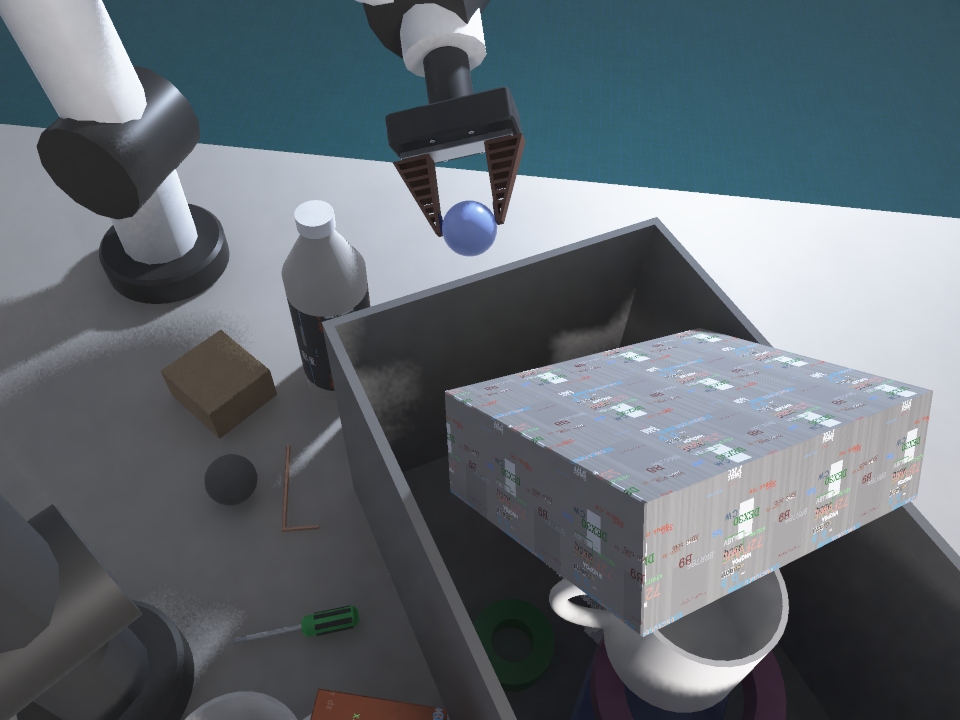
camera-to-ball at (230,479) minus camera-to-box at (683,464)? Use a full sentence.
Along the optical axis, the ball at (230,479) is offset behind the box at (683,464) by 29.5 centimetres.
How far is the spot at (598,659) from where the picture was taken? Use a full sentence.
From the lens, the spot at (598,659) is about 44.8 centimetres away.
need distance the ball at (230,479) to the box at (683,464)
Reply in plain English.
Straight-line distance, the ball at (230,479) to the box at (683,464): 41.8 centimetres.
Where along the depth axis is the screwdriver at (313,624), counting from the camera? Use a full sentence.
Looking through the camera, the screwdriver at (313,624) is about 58.0 centimetres away.
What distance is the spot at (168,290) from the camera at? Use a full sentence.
The distance from the camera to the spot at (168,290) is 77.4 centimetres.
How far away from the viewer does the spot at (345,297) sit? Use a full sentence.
Relative to the camera, the spot at (345,297) sits at a depth of 62.2 centimetres.
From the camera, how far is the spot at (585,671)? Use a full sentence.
The spot at (585,671) has a depth from the camera of 57.8 centimetres.
